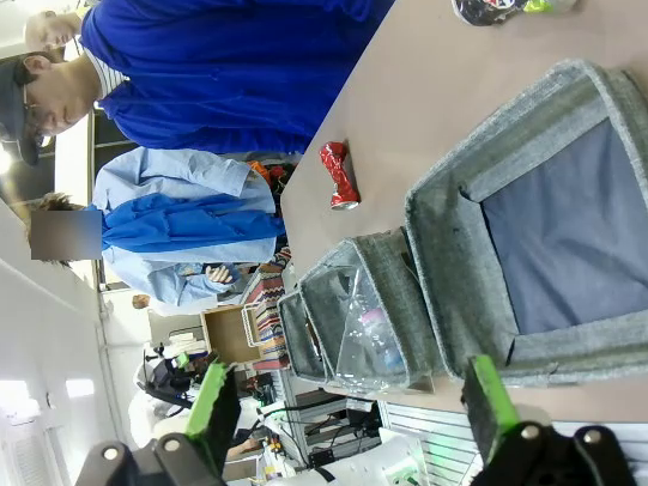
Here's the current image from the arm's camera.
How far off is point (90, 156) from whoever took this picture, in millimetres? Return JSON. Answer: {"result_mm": 3781}
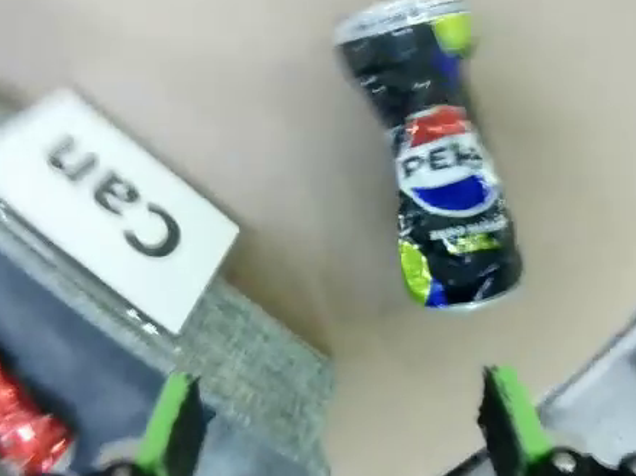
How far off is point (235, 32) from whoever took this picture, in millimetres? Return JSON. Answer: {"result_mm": 224}
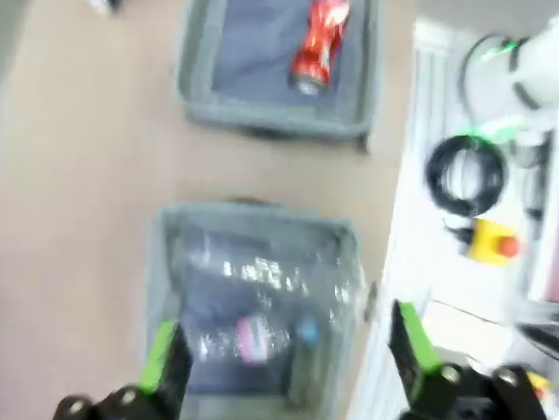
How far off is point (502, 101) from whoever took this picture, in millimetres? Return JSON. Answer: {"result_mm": 528}
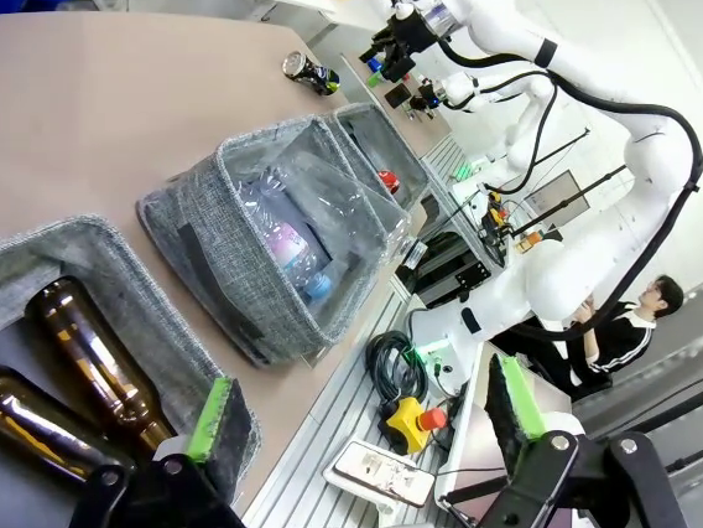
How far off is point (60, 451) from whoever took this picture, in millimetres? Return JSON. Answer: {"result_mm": 223}
